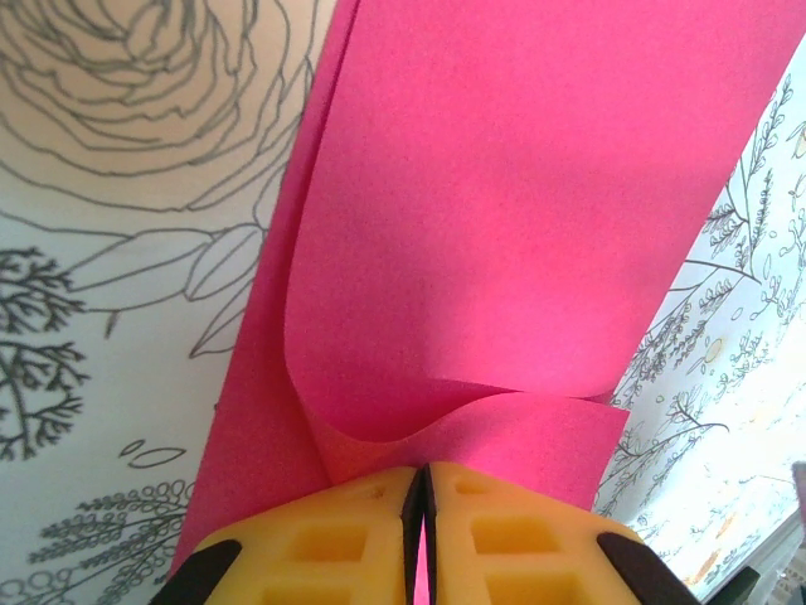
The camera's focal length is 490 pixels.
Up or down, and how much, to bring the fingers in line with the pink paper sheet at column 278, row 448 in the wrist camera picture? 2.1 centimeters up
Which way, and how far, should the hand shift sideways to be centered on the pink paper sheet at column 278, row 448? 2.1 centimeters left
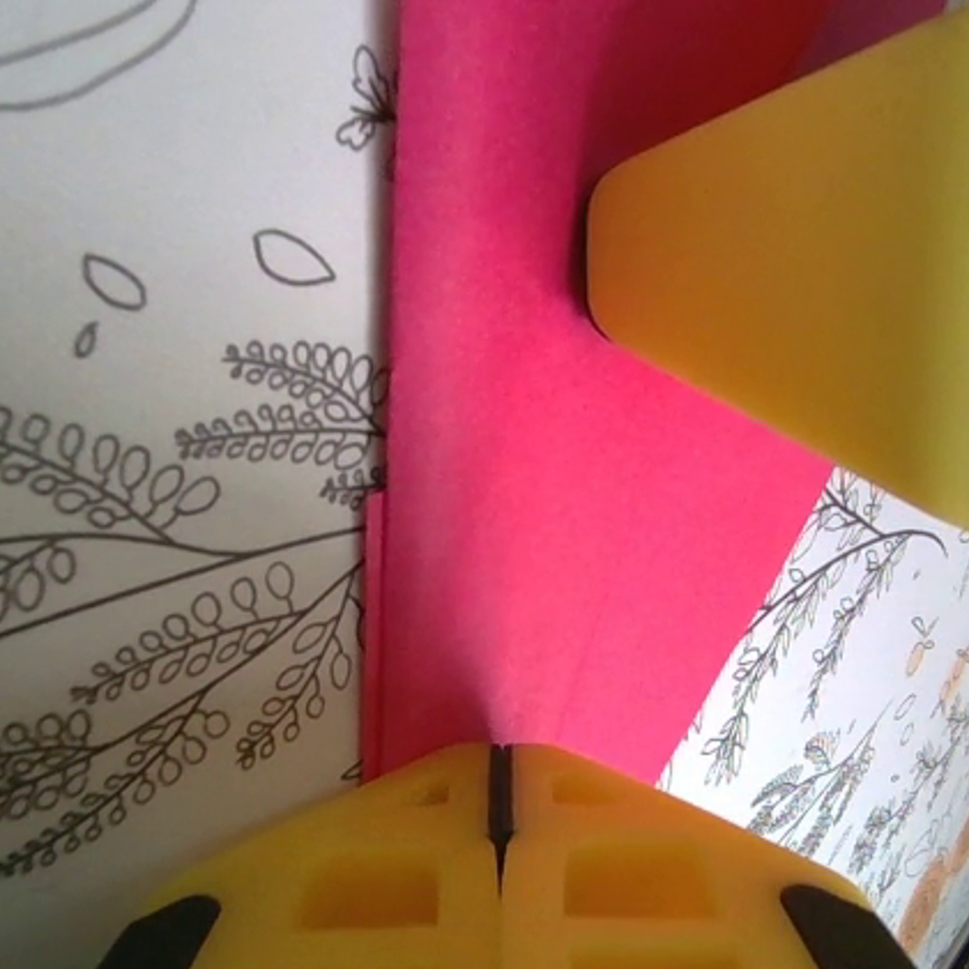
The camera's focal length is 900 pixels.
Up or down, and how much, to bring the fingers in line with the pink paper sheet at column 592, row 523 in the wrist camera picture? 2.4 centimeters up
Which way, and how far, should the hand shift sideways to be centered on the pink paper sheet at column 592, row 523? 1.0 centimeters right
